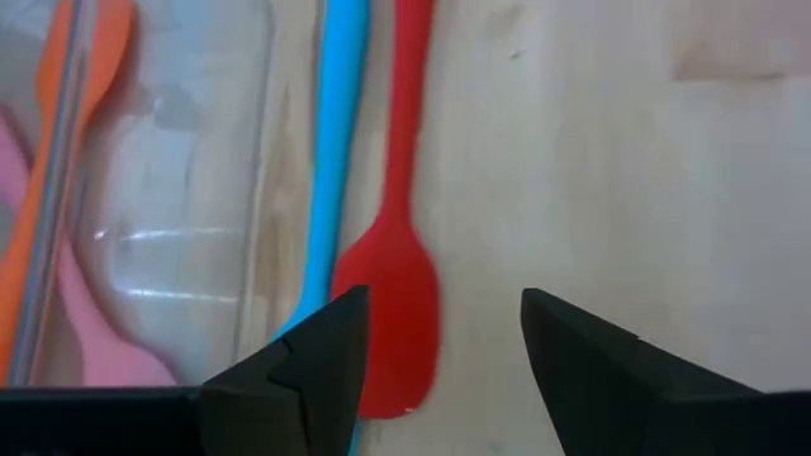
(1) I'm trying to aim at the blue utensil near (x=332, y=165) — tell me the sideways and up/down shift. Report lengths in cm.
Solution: Left by 4.0 cm, up by 2.5 cm
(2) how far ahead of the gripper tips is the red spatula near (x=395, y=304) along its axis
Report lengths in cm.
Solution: 3.5 cm
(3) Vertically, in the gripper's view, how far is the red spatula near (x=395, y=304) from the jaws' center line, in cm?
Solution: Down by 2.1 cm
